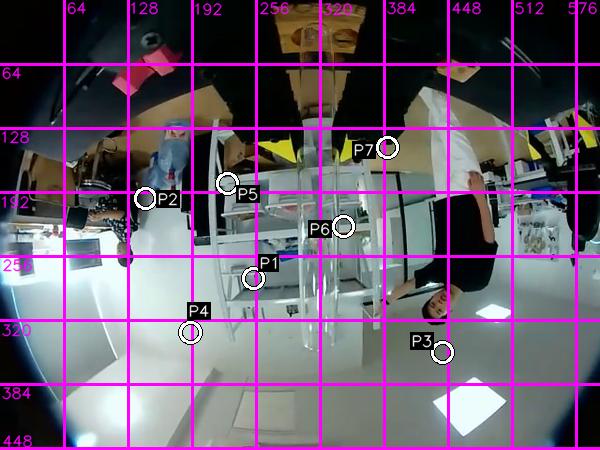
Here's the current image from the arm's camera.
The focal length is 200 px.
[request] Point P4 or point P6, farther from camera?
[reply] point P4
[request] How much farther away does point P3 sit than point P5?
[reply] about 2 ft
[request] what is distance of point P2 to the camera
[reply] about 5 ft
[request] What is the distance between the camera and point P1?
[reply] about 6 ft
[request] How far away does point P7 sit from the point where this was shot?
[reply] about 7 ft
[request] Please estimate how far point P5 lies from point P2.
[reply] about 5 ft
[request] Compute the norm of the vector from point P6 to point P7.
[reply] about 5 ft
